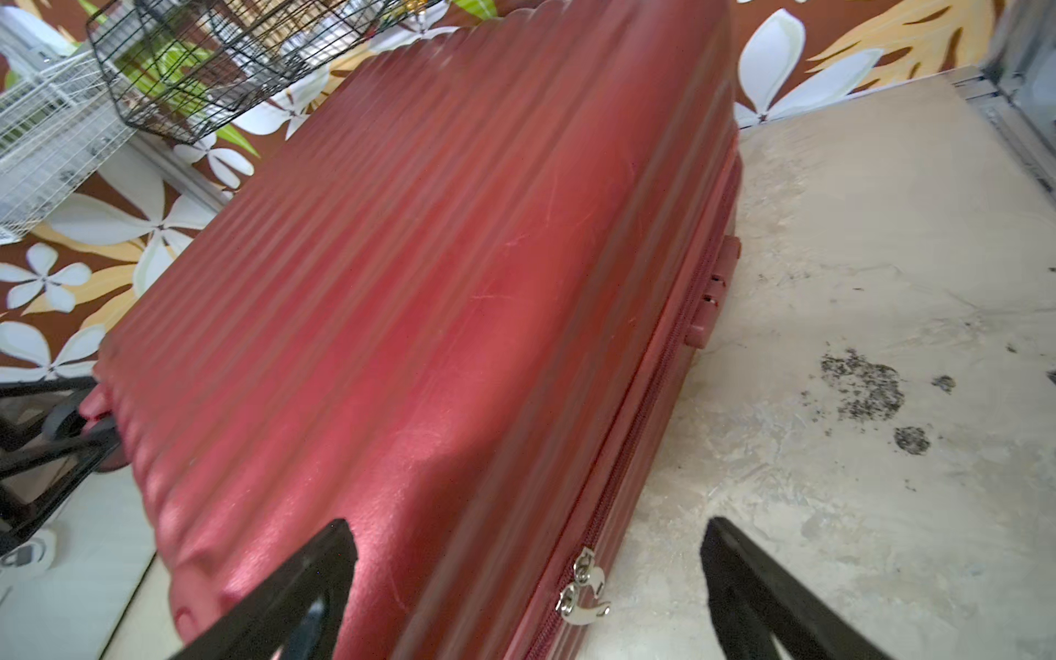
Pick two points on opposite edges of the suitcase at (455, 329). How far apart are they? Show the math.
Physical span ~ 45.8 cm
Opposite edges: (114, 329), (710, 329)
Apparent span = 710 - 114 = 596 px
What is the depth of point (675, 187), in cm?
18.2
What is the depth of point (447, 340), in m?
0.13
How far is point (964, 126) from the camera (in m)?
0.36
